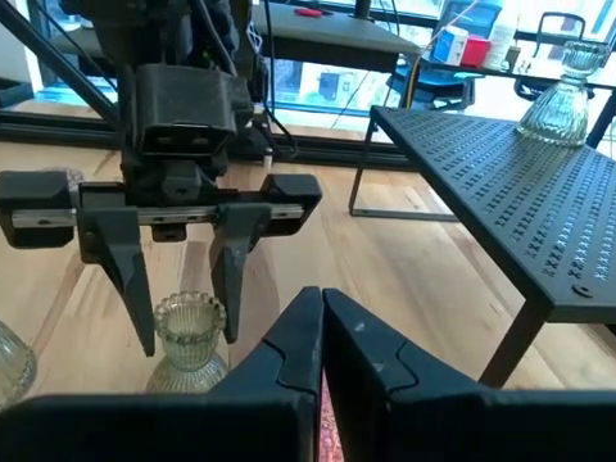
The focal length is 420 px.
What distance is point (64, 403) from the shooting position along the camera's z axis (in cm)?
3.4

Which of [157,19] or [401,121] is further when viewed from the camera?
[401,121]

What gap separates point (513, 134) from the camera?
45.2 centimetres

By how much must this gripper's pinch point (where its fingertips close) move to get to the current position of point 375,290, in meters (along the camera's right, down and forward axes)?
(0.059, 0.038, 0.300)

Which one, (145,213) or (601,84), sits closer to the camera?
(145,213)

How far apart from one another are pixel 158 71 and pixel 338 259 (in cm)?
28.8

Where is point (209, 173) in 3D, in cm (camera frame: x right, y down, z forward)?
(-6.0, -3.5, 25.5)

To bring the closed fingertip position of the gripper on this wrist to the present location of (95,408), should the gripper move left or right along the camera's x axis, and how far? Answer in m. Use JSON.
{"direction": "left", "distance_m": 0.023}

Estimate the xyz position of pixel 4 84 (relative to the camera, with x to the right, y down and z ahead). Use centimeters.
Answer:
(-216.1, -104.7, 285.5)

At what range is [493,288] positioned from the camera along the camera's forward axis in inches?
17.47

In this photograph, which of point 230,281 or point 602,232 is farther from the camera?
point 602,232

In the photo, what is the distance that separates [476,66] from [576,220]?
7.172 feet

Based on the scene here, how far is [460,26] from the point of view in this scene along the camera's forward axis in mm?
2505

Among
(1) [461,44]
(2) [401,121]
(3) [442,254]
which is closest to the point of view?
(2) [401,121]

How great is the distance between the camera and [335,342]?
0.08 meters

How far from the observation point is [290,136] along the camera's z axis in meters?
0.68

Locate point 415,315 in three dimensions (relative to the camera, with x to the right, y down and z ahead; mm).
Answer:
(98, 77, 389)

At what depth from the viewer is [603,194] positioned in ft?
1.09

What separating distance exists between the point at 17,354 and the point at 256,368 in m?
0.28

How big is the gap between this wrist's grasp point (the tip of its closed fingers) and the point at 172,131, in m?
0.13

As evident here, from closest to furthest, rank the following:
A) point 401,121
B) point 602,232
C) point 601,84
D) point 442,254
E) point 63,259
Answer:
point 602,232, point 63,259, point 401,121, point 442,254, point 601,84

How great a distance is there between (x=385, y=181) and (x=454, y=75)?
2563 millimetres

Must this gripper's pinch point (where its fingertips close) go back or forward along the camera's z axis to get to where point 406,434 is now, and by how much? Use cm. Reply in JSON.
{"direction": "back", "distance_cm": 5.6}

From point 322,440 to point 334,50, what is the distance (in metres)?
0.84

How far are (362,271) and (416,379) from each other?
1.226ft

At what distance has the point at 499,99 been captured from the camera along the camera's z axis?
10.447 ft

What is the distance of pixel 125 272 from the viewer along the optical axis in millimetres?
210
